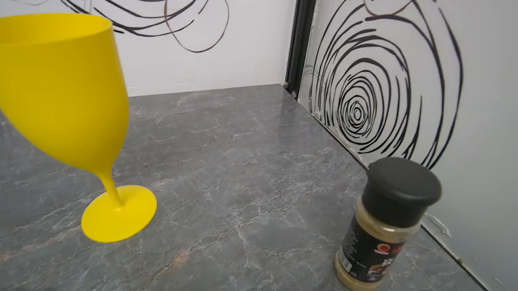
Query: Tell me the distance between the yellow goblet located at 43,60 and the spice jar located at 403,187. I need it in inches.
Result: approx 8.5 in
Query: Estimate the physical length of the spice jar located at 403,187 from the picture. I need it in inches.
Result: Roughly 4.3 in at its longest.
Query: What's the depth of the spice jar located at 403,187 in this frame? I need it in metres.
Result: Looks like 0.141 m.
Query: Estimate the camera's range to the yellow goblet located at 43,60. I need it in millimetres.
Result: I'd estimate 128 mm.
